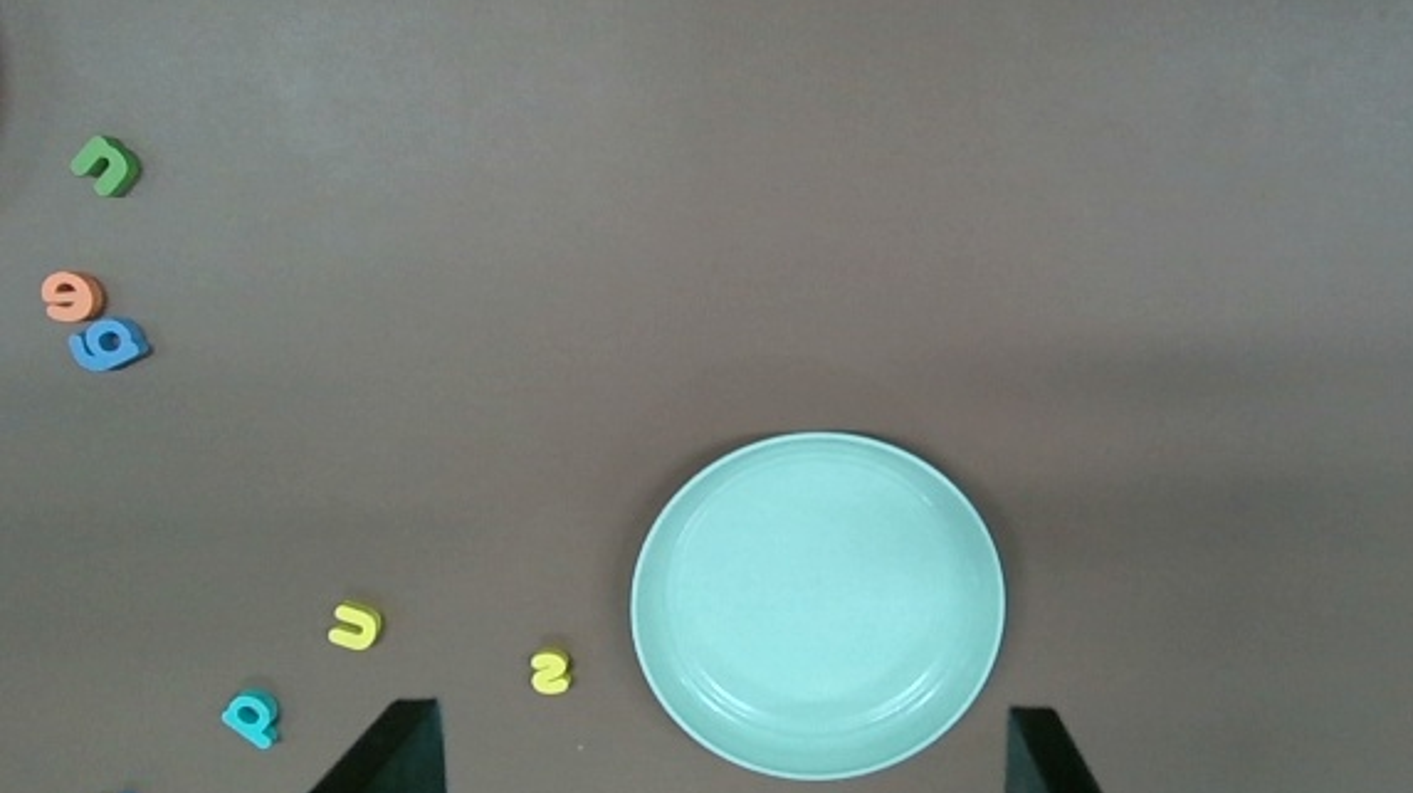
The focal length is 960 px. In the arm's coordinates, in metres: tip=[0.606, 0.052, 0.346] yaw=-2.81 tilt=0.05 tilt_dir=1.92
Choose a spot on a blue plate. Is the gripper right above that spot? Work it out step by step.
Blue plate: at (821, 579)
Going straight down, the gripper lands at: (768, 384)
Error right in the picture ≈ 0.026 m
Error up in the picture ≈ -0.108 m
Picture right, in the arm's axes = (cos(yaw), sin(yaw)) = (cos(-2.81), sin(-2.81)) = (-0.946, -0.326)
Picture up, in the arm's axes = (-sin(yaw), cos(yaw)) = (0.326, -0.946)
Move = error right × picture right + error up × picture up = 0.026 × (-0.946, -0.326) + (-0.108) × (0.326, -0.946) = (-0.060, 0.094) m
Target = tip + move = (0.606, 0.052) + (-0.060, 0.094) = (0.546, 0.146) m
Distance to move = √((-0.060)² + 0.094²) = 0.112 m
Lined up (within 0.02 m)? 0.112 ≥ 0.02, so no
